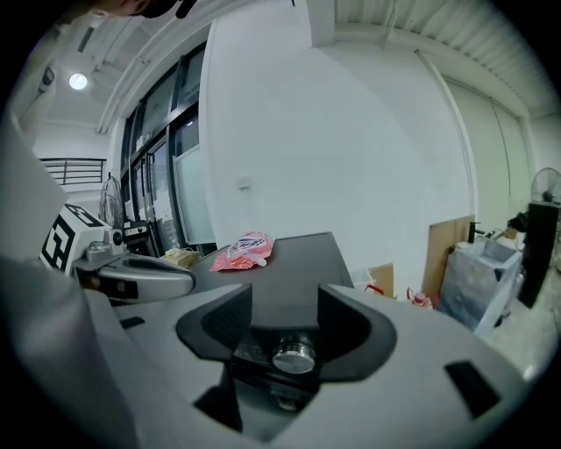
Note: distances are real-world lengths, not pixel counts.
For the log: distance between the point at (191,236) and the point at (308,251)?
Measured point to point, the point at (191,236) and the point at (308,251) are 68.8 in apart.
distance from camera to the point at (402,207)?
The distance from the camera to the point at (402,207) is 27.9 in.
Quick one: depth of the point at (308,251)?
The camera sees the point at (308,251) at a depth of 16.9 in.
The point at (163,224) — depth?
The distance from the camera to the point at (163,224) comes out to 66.1 in.
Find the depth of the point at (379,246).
The point at (379,246) lies at roughly 31.1 in from the camera.
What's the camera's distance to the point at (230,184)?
In camera coordinates, the point at (230,184) has a depth of 38.0 in.
